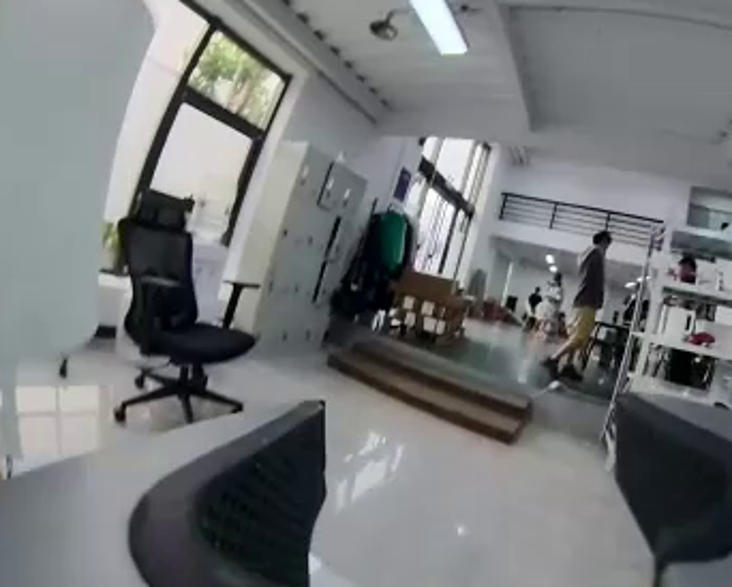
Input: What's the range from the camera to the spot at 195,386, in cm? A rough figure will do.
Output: Maybe 175 centimeters.
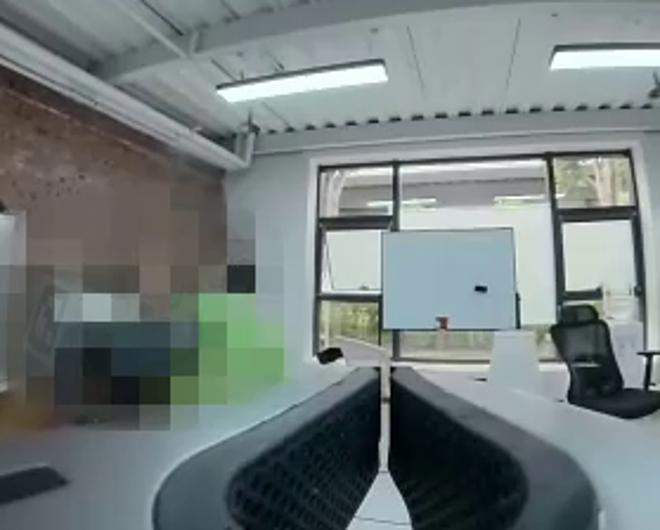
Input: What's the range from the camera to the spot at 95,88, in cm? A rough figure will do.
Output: Maybe 219 centimeters.
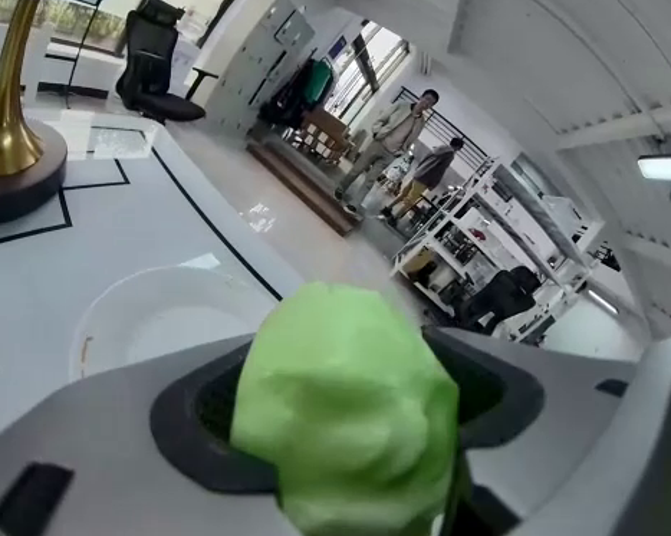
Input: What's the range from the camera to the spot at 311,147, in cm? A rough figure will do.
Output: Maybe 324 centimeters.
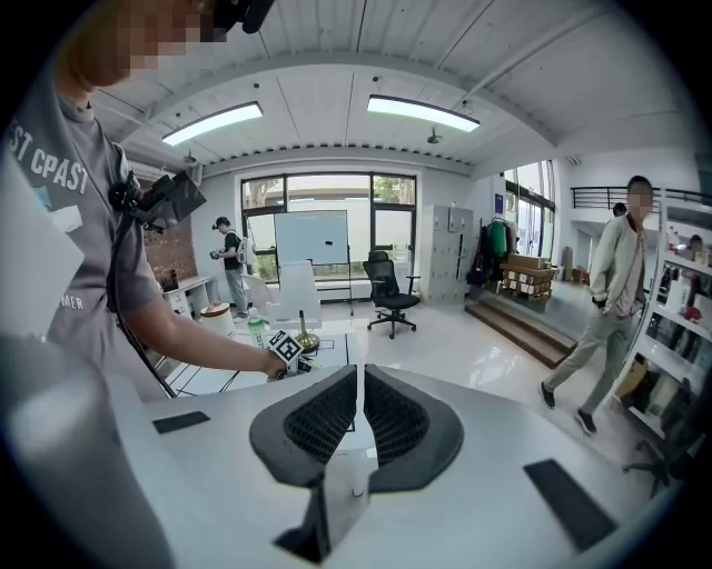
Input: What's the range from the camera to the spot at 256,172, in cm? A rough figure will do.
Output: Maybe 258 centimeters.
